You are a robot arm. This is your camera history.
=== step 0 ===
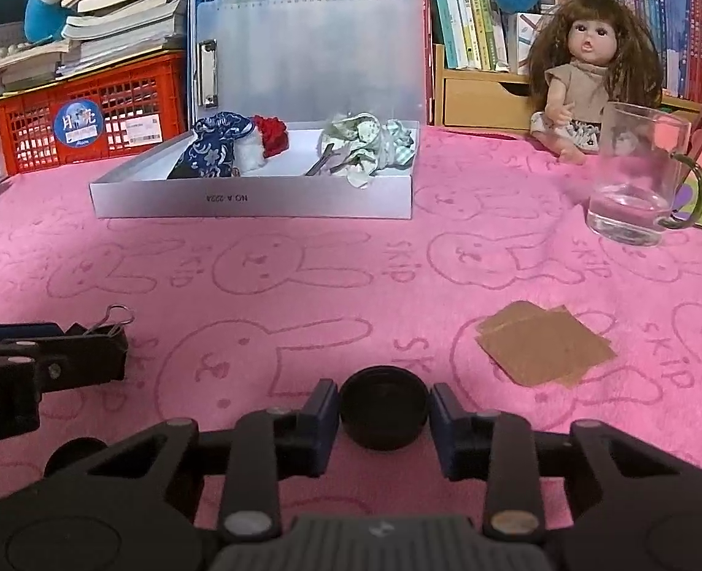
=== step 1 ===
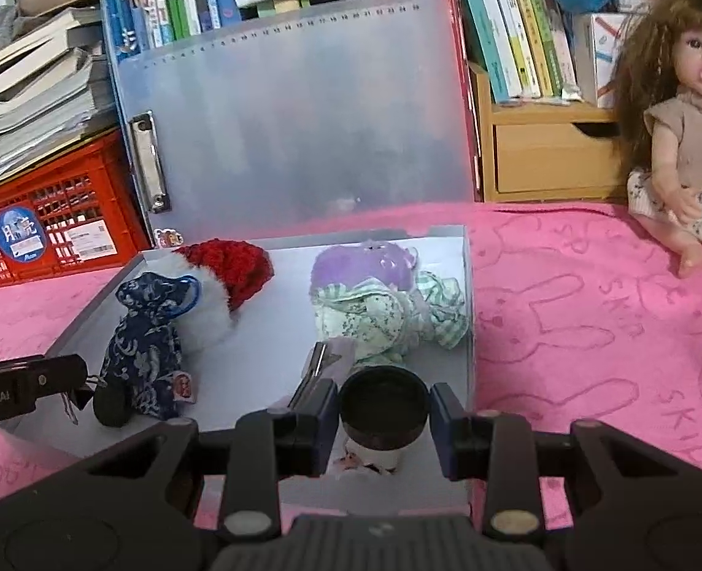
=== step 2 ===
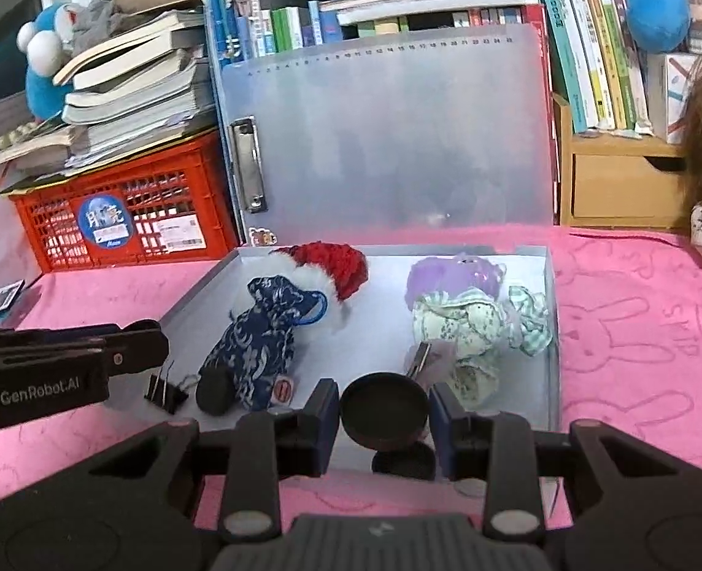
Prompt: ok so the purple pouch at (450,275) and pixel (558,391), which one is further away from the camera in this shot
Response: purple pouch at (450,275)

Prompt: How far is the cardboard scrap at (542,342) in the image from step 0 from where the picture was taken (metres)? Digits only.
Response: 0.214

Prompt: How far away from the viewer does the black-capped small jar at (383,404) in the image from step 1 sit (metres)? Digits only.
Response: 0.140

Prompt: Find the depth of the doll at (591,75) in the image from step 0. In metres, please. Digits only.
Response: 0.488

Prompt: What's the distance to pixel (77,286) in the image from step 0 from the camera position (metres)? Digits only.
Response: 0.283

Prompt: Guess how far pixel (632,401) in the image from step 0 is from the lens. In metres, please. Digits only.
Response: 0.173

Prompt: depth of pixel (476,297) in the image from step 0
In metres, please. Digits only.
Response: 0.251

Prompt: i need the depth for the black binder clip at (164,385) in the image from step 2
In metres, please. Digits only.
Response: 0.310

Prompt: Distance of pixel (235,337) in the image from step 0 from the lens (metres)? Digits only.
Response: 0.230

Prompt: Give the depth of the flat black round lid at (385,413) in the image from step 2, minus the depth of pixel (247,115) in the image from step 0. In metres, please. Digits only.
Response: -0.462

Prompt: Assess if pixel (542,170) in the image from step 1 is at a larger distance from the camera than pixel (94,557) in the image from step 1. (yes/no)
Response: Yes.

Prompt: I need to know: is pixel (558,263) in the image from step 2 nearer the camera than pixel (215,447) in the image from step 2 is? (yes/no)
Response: No.

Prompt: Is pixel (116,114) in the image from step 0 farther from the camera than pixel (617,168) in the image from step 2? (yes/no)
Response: Yes.

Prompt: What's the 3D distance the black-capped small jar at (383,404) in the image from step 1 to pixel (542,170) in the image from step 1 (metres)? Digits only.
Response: 0.352

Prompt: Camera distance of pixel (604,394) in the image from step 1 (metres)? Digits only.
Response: 0.219

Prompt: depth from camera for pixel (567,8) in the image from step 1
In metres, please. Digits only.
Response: 0.349

